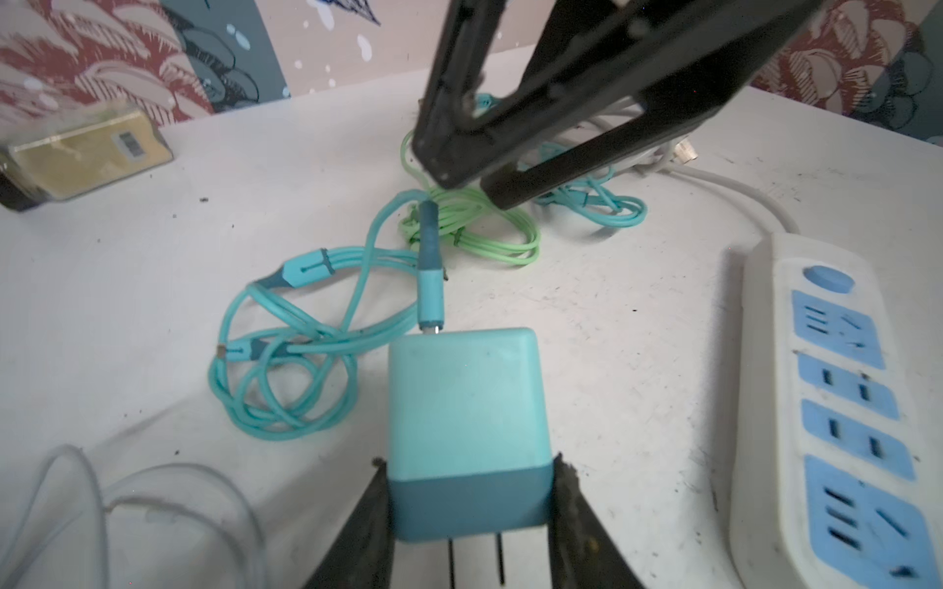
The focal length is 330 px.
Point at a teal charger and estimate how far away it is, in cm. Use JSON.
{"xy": [469, 467], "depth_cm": 7.8}
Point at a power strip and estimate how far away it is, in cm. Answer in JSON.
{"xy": [836, 520], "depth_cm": 10.8}
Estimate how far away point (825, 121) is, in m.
0.380
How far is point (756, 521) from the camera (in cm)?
11.8
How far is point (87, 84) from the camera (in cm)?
32.4
